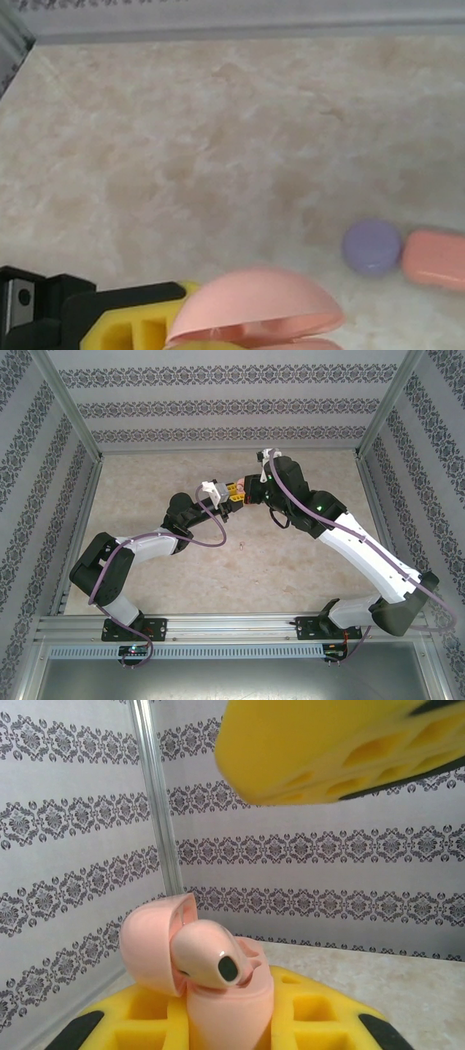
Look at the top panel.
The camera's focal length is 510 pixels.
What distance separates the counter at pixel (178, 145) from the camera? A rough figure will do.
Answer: 59 centimeters
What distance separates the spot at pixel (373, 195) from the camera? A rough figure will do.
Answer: 48 centimeters
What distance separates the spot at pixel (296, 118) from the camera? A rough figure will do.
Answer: 56 centimeters
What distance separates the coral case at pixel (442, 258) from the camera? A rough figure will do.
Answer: 41 centimeters
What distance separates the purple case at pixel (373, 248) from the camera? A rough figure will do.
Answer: 43 centimeters
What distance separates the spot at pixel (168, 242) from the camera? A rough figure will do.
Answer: 52 centimeters
